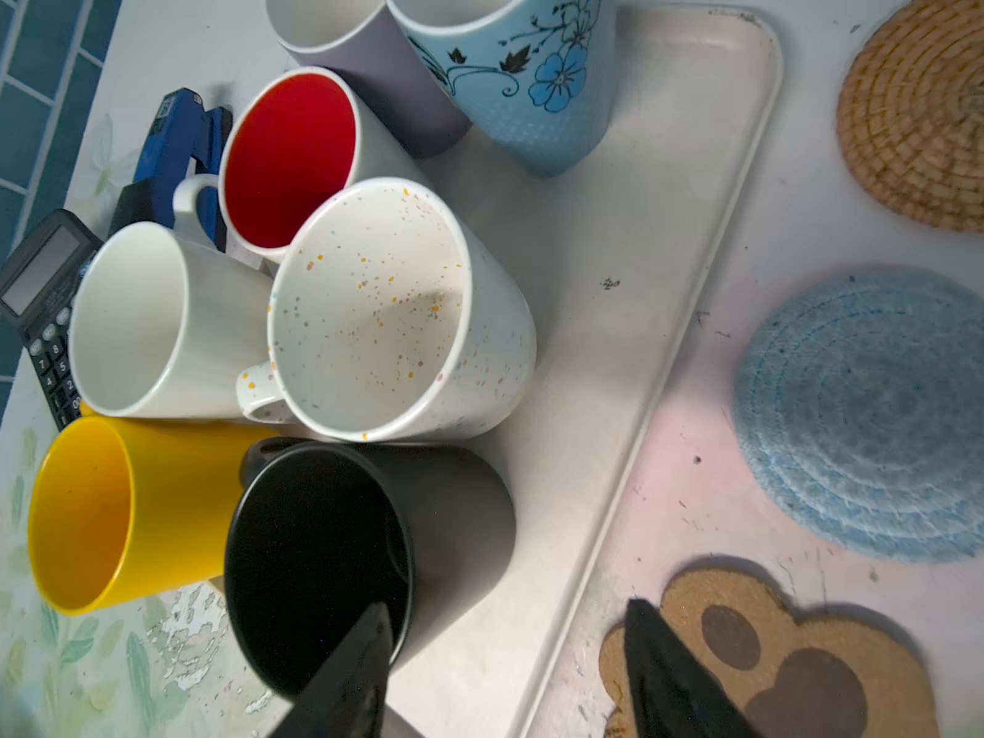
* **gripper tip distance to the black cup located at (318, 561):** 12.3cm
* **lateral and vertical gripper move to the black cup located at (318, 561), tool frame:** left by 8.0cm, down by 6.1cm
